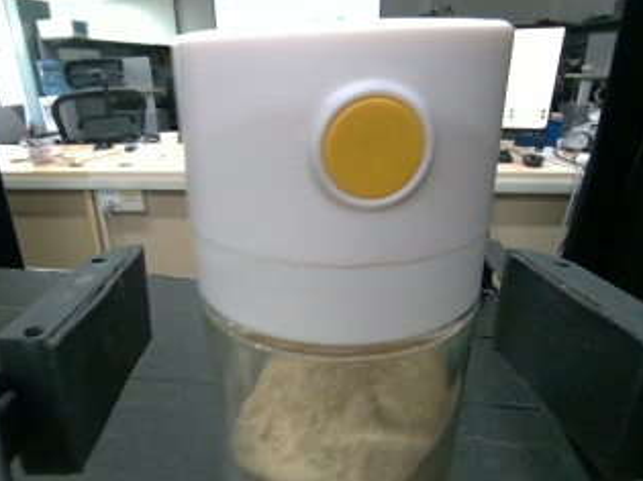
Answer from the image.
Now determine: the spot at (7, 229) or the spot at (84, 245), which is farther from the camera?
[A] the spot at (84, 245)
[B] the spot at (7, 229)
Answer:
A
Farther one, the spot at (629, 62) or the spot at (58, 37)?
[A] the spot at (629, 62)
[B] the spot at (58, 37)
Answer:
B
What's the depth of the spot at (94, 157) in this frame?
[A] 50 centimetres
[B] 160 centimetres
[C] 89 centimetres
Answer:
B
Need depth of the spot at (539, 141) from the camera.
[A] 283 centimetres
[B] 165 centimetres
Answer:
B
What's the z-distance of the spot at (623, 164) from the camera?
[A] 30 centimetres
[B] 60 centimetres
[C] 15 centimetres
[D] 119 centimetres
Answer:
D
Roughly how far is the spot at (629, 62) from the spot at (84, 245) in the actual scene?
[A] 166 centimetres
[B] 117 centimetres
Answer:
A
